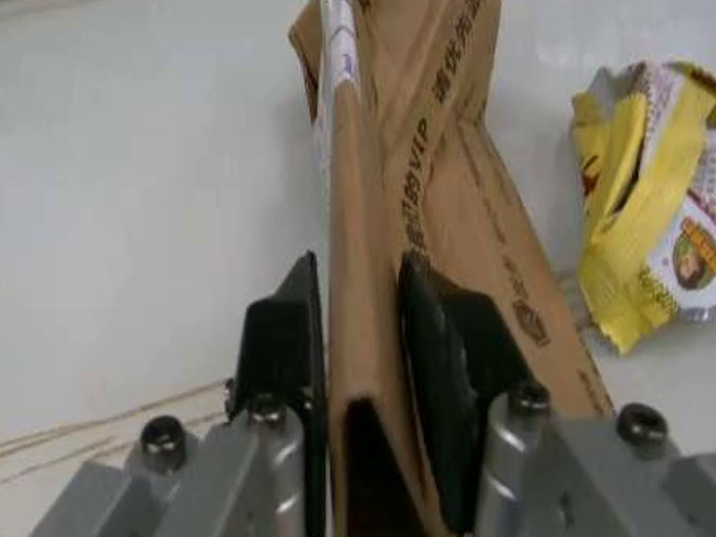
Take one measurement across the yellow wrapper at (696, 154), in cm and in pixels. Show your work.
Physical span: about 8.5 cm
Opposite edges: (693, 65), (703, 317)
Span in the image = sqrt((703 - 693)^2 + (317 - 65)^2) = 252 px
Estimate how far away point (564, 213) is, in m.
0.20
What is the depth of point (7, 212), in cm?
26.3
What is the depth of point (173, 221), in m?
0.24
